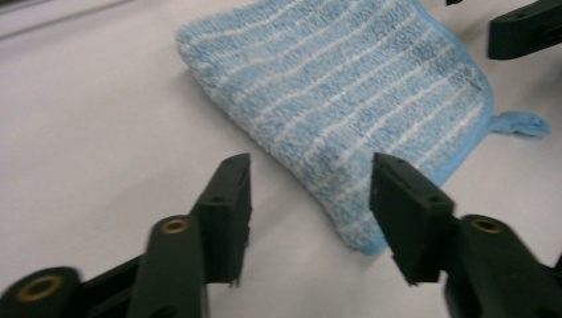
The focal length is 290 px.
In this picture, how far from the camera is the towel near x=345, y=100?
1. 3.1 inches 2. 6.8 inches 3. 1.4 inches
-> 2. 6.8 inches
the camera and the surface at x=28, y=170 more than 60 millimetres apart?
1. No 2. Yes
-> 2. Yes
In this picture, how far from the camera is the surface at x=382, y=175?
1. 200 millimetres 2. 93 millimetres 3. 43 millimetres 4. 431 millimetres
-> 2. 93 millimetres
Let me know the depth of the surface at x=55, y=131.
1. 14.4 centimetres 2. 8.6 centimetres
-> 1. 14.4 centimetres
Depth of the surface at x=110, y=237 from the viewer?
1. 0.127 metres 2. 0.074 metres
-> 1. 0.127 metres
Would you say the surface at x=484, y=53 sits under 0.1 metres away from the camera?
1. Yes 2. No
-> 2. No
